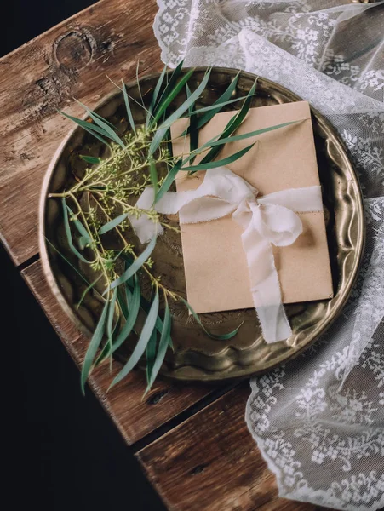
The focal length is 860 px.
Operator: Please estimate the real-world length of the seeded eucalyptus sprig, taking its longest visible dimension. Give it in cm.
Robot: 31.4 centimeters
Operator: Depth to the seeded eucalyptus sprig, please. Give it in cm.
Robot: 80.9 centimeters
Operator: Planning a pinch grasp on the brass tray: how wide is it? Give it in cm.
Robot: 29.5 centimeters
